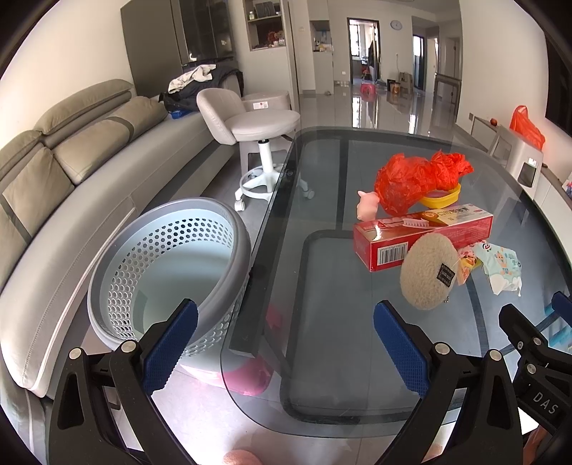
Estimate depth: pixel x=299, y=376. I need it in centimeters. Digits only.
18.4
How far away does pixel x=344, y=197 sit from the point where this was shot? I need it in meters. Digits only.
0.359
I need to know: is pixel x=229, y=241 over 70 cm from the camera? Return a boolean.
false
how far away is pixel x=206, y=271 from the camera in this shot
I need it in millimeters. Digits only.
402
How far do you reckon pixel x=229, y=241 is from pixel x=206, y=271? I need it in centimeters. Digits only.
10.6
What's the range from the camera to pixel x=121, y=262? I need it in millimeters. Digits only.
301
